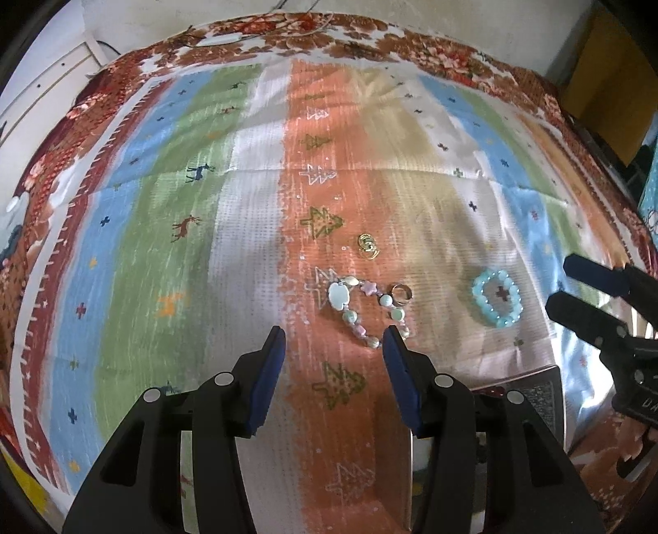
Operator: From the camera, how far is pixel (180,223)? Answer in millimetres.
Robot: Pixel (180,223) sits about 224 millimetres away.
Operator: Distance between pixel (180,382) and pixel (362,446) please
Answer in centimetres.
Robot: I'd say 15.0 centimetres.
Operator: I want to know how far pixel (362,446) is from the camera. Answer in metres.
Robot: Maybe 0.159 metres.
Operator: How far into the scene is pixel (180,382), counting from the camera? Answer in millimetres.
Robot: I'd estimate 158 millimetres.
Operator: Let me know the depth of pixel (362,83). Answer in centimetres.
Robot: About 40.2 centimetres.
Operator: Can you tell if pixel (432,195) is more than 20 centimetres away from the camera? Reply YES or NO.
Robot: YES
